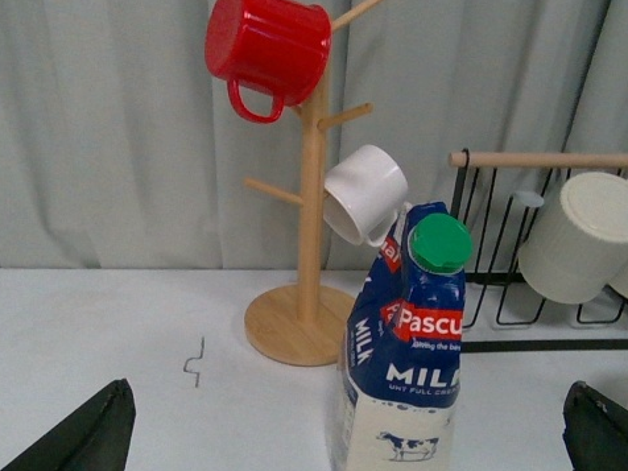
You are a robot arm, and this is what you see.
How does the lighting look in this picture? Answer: Bright and fairly even
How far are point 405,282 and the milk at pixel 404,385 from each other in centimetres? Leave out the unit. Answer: 5.7
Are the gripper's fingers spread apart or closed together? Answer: The gripper is open, with its fingers spread wide apart.
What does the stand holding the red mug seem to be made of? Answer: It seems to be made of light-coloured wood.
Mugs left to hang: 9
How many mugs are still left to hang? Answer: There are 9 mugs left to hang.
